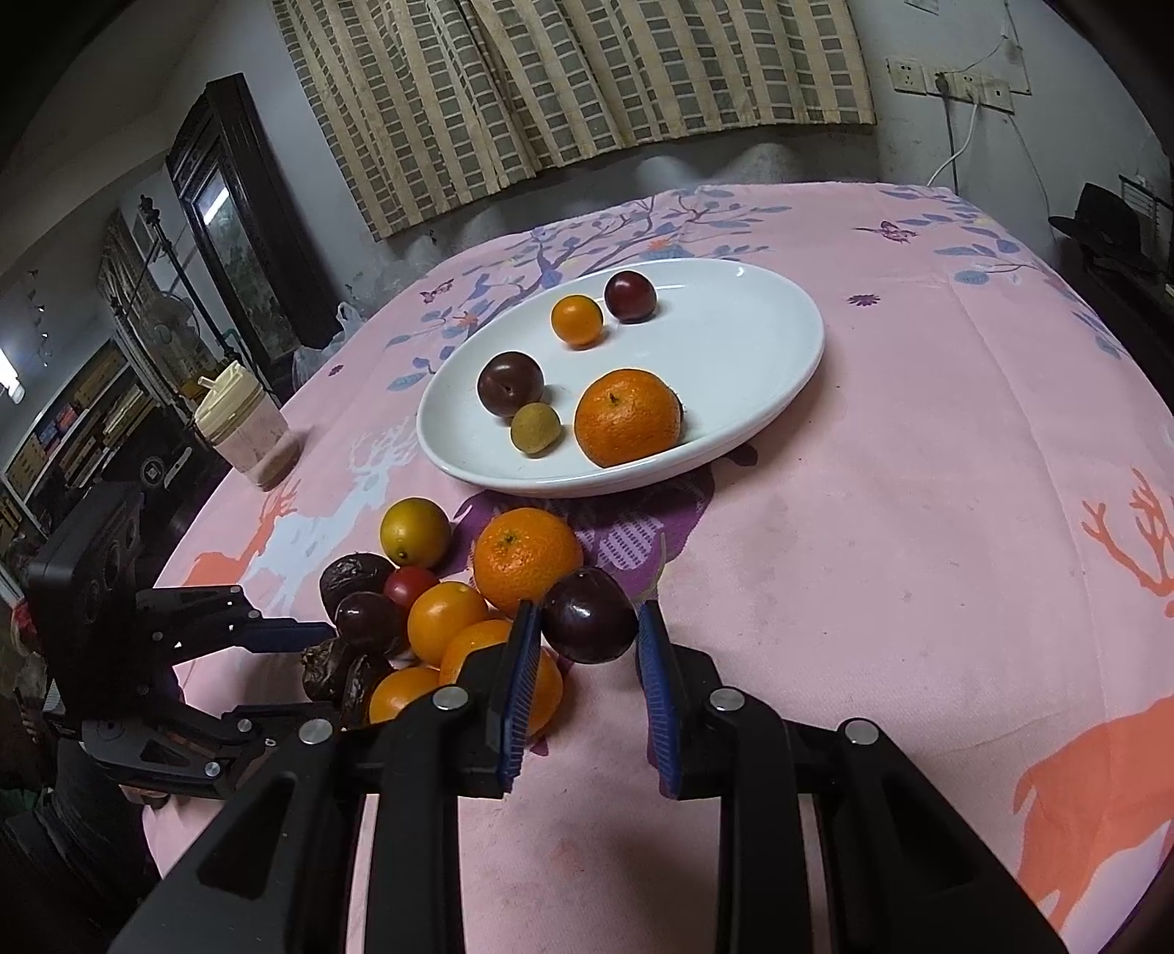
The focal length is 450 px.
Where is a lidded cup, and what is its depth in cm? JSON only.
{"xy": [246, 433], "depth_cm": 34.3}
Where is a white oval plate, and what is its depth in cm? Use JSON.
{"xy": [770, 322], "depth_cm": 25.7}
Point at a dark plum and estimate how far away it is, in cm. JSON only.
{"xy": [590, 616], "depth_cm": 12.2}
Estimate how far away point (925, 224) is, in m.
0.330
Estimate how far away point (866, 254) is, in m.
0.314
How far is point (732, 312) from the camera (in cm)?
28.6
